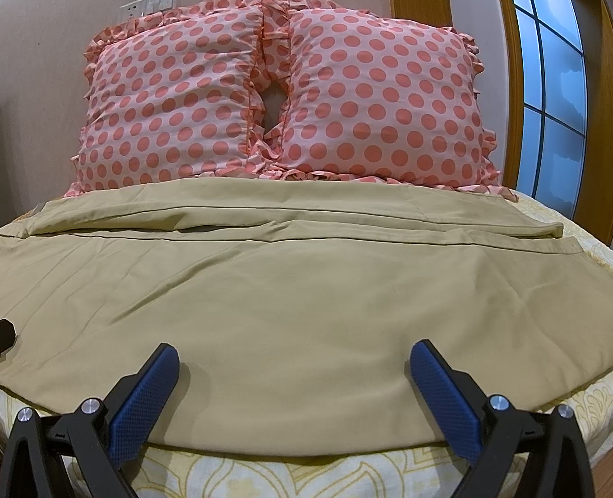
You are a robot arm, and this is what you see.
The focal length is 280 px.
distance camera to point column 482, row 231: 24.4 cm
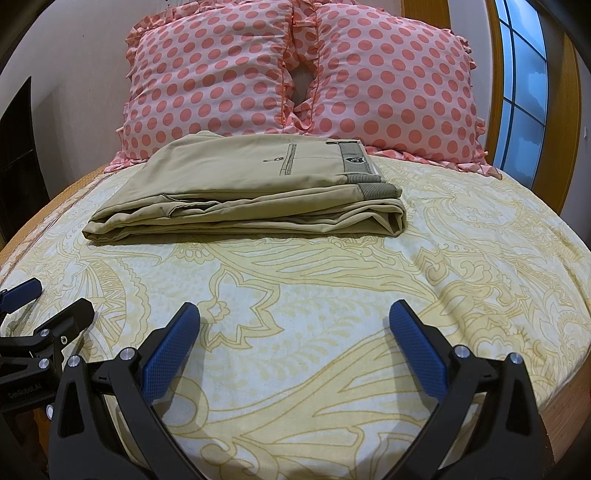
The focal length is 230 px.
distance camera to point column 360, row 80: 33.7 cm
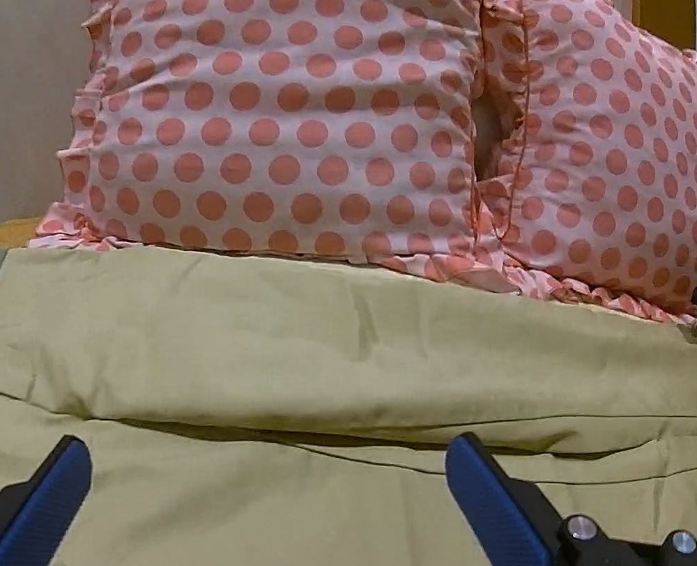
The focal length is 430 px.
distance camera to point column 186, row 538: 14.7 cm
